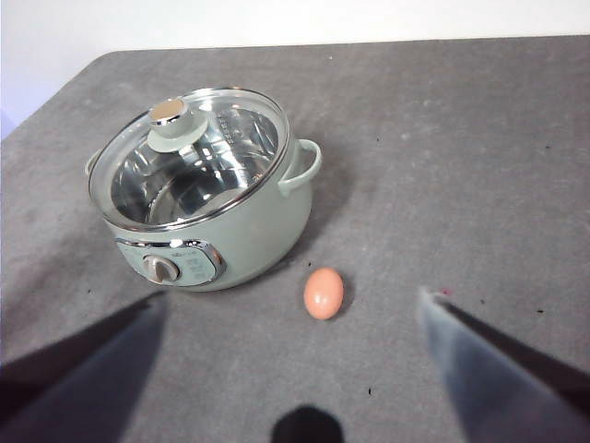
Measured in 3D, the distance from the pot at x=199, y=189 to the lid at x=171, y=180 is 0.040 metres.
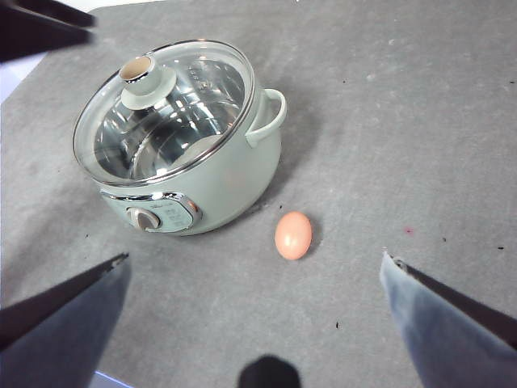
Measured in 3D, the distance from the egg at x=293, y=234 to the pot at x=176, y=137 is 0.247 metres.
